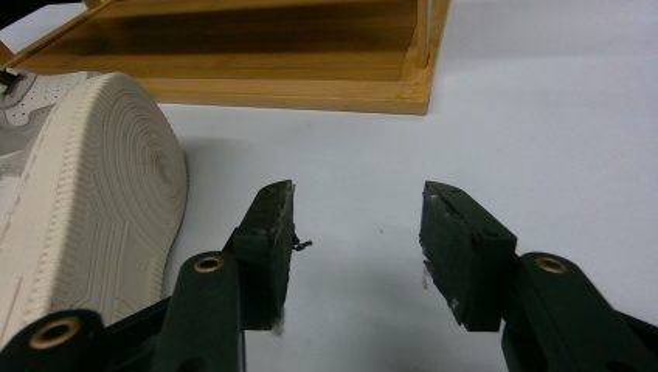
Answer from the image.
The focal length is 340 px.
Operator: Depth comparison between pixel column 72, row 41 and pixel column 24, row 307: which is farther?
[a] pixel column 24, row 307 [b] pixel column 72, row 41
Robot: b
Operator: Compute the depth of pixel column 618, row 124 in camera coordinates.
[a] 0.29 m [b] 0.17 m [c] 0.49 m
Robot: b
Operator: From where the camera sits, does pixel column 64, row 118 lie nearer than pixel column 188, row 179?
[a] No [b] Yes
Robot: b
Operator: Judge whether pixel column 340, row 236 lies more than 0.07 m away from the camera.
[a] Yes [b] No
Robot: a
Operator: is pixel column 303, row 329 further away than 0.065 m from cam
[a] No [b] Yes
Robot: b
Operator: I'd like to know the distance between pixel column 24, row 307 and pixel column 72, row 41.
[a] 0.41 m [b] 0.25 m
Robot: a
